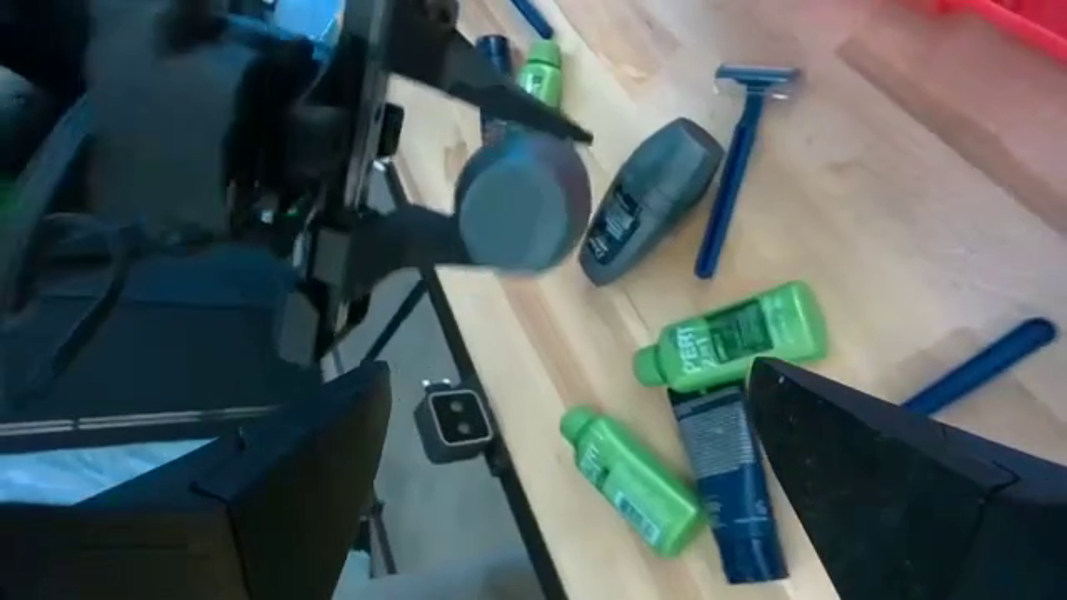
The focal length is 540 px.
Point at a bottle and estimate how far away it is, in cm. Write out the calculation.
Position in the image: (651, 497)
Endpoints: (566, 414), (690, 539)
Span in pixels = sqrt((690 - 566)^2 + (539 - 414)^2) = 176 px
Actual span: about 9.9 cm
Depth = focal length * actual span / span in pixels = 540 * 9.9 / 176 = 30.4 cm
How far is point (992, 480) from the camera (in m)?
0.062
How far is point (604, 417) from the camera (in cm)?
32.6
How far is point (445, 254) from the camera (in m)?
0.208
